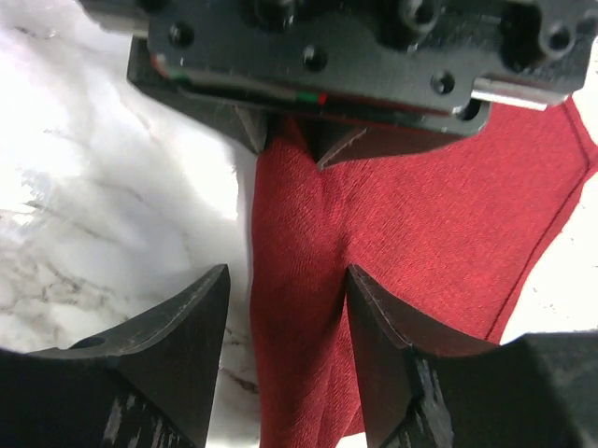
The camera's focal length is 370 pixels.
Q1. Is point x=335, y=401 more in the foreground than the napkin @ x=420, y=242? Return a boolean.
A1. true

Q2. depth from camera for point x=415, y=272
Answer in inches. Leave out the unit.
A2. 7.8

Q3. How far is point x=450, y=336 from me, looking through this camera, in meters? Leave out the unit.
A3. 0.076

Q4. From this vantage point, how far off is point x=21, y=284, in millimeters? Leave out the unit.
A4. 125

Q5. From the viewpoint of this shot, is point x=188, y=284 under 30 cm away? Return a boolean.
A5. true

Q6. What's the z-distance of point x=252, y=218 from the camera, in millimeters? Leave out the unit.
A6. 149

